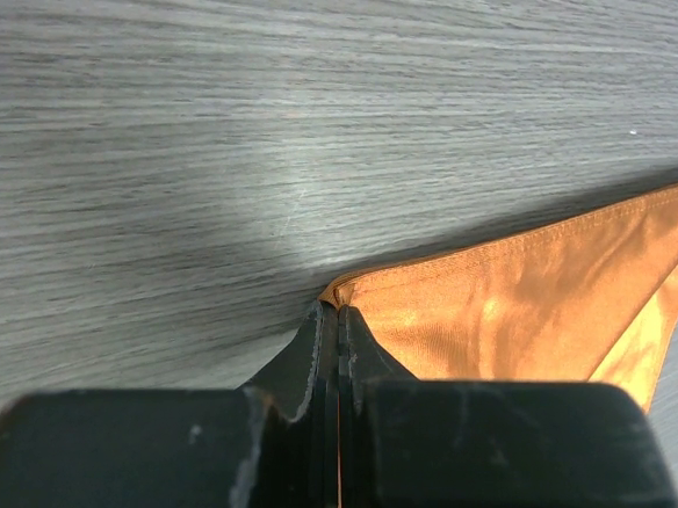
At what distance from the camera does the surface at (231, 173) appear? 12.4 centimetres
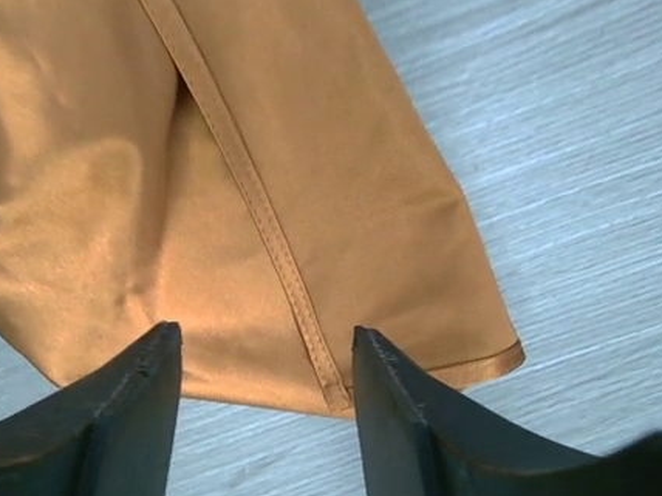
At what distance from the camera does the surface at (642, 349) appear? 26.4 centimetres
